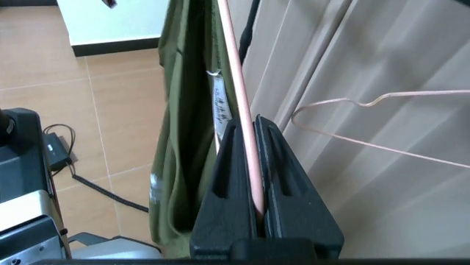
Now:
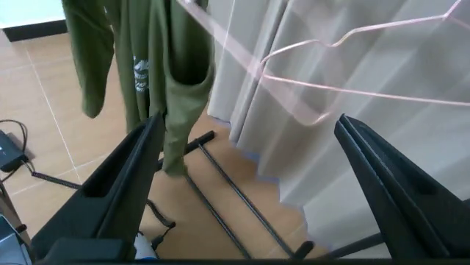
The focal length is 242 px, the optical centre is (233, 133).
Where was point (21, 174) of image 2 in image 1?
[64, 174]
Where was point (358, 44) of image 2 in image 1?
[393, 98]
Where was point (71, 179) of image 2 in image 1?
[104, 186]
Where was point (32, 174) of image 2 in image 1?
[73, 176]
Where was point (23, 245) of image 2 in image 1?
[63, 248]
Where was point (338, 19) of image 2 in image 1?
[377, 69]
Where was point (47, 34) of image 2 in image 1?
[105, 52]
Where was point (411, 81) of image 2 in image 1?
[448, 141]
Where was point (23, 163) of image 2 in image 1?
[66, 165]
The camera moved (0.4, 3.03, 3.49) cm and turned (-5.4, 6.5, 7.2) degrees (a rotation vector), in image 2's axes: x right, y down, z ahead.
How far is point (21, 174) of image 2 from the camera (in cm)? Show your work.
In image 1: (64, 174)
Lens distortion: small
Without the rotation = (64, 174) rotated by (5.4, -6.5, -7.2) degrees = (29, 178)
Disparity in x = 29 - 21 = 8 px, too small to triangulate
Estimated depth: about 109.6 cm
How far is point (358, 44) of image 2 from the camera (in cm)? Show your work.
In image 1: (393, 98)
Lens distortion: small
Without the rotation = (393, 98) rotated by (5.4, -6.5, -7.2) degrees = (352, 60)
Disparity in y = 60 - 44 = 16 px
Pixels from centre = 60 - 133 = -73 px
Depth = (focal length * move down - pixels from centre * move ahead) / disparity = (242 * 3.03 - (-73) * 3.49) / 16 = (733.26 - (-254.77)) / 16 = 988.03 / 16 = 61.8 cm
